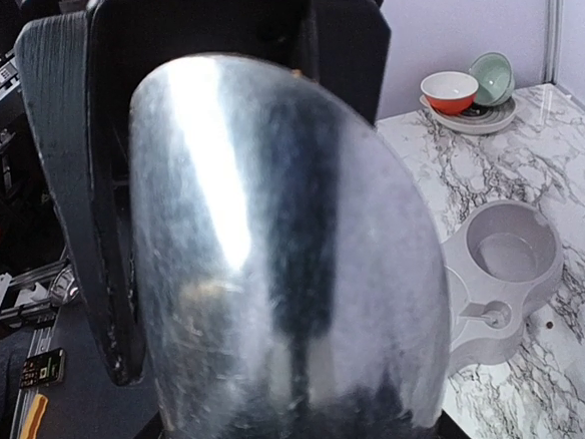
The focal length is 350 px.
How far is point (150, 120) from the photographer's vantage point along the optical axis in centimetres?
5.6

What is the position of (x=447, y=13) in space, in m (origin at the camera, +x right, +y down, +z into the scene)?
(0.315, -0.422, 0.572)

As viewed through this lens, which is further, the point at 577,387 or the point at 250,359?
the point at 577,387

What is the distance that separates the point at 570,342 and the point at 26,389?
91.2 centimetres

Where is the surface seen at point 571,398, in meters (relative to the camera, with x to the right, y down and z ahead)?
(0.313, 0.199, 0.262)

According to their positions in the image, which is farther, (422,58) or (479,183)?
(422,58)

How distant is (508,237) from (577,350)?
0.186m

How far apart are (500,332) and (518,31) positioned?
68.4 cm

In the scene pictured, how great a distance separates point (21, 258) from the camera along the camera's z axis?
2.283 m

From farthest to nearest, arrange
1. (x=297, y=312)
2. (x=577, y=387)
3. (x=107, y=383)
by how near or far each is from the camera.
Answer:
(x=107, y=383) > (x=577, y=387) > (x=297, y=312)

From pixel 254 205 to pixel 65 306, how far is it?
0.764m

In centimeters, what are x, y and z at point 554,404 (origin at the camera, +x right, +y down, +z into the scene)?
(29.0, 20.4, 26.7)

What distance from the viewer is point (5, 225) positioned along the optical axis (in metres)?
2.375

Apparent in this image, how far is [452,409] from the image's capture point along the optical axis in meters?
0.313

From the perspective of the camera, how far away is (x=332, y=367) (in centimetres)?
5.2

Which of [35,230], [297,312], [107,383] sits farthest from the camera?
[35,230]

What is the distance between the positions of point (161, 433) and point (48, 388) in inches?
25.97

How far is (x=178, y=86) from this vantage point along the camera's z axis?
0.054 meters

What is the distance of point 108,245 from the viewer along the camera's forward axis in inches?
2.39

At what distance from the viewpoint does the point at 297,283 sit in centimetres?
5.2

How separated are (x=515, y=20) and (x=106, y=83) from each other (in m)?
0.849

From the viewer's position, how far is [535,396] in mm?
283

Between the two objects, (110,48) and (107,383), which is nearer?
(110,48)
